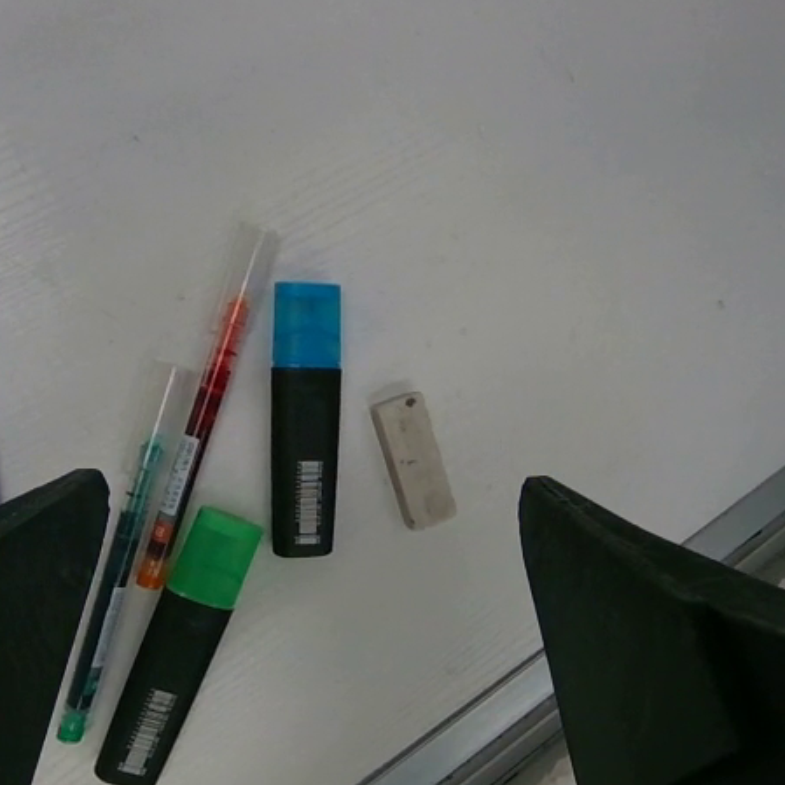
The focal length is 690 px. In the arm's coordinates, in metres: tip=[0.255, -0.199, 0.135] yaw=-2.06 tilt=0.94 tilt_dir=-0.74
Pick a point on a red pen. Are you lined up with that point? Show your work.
Red pen: pixel (207, 408)
Where the gripper would land, going straight down: (221, 458)
Offset right in the picture ~ -0.006 m
Offset up in the picture ~ 0.020 m
Picture right, in the arm's axes = (cos(yaw), sin(yaw)) = (cos(-2.06), sin(-2.06)) = (-0.470, -0.883)
Picture up, in the arm's axes = (-sin(yaw), cos(yaw)) = (0.883, -0.470)
Move = offset right * picture right + offset up * picture up = -0.006 * (-0.470, -0.883) + 0.020 * (0.883, -0.470) = (0.020, -0.004) m
New position = tip + move = (0.255, -0.199) + (0.020, -0.004) = (0.275, -0.203) m
Length of the move = sqrt(0.020**2 + (-0.004)**2) = 0.02040 m
Lined up (within 0.02 m)? 0.02040 >= 0.02, so no
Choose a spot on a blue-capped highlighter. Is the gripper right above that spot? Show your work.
Blue-capped highlighter: pixel (305, 443)
Where the gripper would land, going straight down: (221, 458)
Offset right in the picture ~ 0.030 m
Offset up in the picture ~ 0.006 m
Picture right, in the arm's axes = (cos(yaw), sin(yaw)) = (cos(-2.06), sin(-2.06)) = (-0.470, -0.883)
Picture up, in the arm's axes = (-sin(yaw), cos(yaw)) = (0.883, -0.470)
Move = offset right * picture right + offset up * picture up = 0.030 * (-0.470, -0.883) + 0.006 * (0.883, -0.470) = (-0.009, -0.029) m
New position = tip + move = (0.255, -0.199) + (-0.009, -0.029) = (0.246, -0.228) m
Length of the move = sqrt((-0.009)**2 + (-0.029)**2) = 0.030 m
Lined up (within 0.02 m)? 0.030 >= 0.02, so no
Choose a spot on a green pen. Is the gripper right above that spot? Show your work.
Green pen: pixel (125, 565)
Where the gripper would land, going straight down: (221, 458)
Offset right in the picture ~ -0.035 m
Offset up in the picture ~ -0.038 m
Picture right, in the arm's axes = (cos(yaw), sin(yaw)) = (cos(-2.06), sin(-2.06)) = (-0.470, -0.883)
Picture up, in the arm's axes = (-sin(yaw), cos(yaw)) = (0.883, -0.470)
Move = offset right * picture right + offset up * picture up = -0.035 * (-0.470, -0.883) + (-0.038) * (0.883, -0.470) = (-0.017, 0.049) m
New position = tip + move = (0.255, -0.199) + (-0.017, 0.049) = (0.238, -0.150) m
Length of the move = sqrt((-0.017)**2 + 0.049**2) = 0.052 m
Lined up (within 0.02 m)? 0.052 >= 0.02, so no
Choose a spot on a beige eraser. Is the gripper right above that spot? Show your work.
Beige eraser: pixel (413, 460)
Where the gripper would land, going straight down: (221, 458)
Offset right in the picture ~ 0.076 m
Offset up in the picture ~ -0.002 m
Picture right, in the arm's axes = (cos(yaw), sin(yaw)) = (cos(-2.06), sin(-2.06)) = (-0.470, -0.883)
Picture up, in the arm's axes = (-sin(yaw), cos(yaw)) = (0.883, -0.470)
Move = offset right * picture right + offset up * picture up = 0.076 * (-0.470, -0.883) + (-0.002) * (0.883, -0.470) = (-0.037, -0.066) m
New position = tip + move = (0.255, -0.199) + (-0.037, -0.066) = (0.218, -0.265) m
Length of the move = sqrt((-0.037)**2 + (-0.066)**2) = 0.076 m
Lined up (within 0.02 m)? 0.076 >= 0.02, so no
